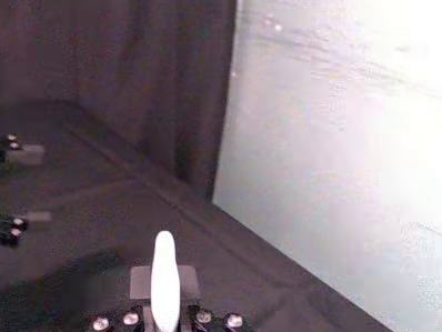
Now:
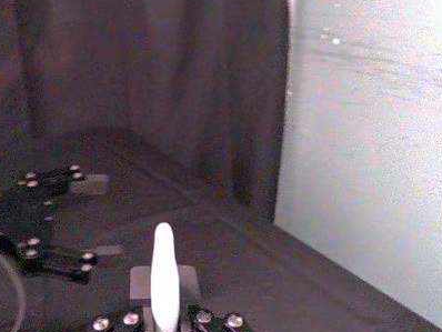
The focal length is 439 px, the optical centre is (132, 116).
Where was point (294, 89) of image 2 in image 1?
[238, 71]
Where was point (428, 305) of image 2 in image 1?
[340, 274]
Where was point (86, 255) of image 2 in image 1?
[16, 221]
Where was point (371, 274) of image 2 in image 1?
[295, 247]
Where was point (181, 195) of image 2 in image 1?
[121, 168]
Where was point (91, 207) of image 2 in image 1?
[32, 176]
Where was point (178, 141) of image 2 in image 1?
[125, 116]
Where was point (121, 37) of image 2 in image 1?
[73, 10]
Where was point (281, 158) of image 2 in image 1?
[222, 136]
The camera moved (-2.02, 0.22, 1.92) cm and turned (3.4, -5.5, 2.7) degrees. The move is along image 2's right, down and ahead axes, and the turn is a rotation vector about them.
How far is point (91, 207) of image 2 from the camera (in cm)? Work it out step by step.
Match in image 1: (32, 176)
Lens distortion: small
Corrected for the turn = (32, 176) rotated by (-3.4, 5.5, -2.7) degrees = (78, 205)
Disparity in x = 78 - 91 = -13 px
Pixels from centre = 78 - 132 = -54 px
Depth = (focal length × move right - pixels from centre × move ahead) / disparity = (439 × (-2.02) - (-54) × 1.92) / (-13) = (-886.78 - (-103.68)) / (-13) = -783.1 / (-13) = 60.2 cm
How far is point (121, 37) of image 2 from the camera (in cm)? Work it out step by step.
Match in image 1: (73, 10)
Lens distortion: small
Corrected for the turn = (73, 10) rotated by (-3.4, 5.5, -2.7) degrees = (112, 40)
Disparity in x = 112 - 121 = -9 px, too small to triangulate
Depth ≈ 82.1 cm
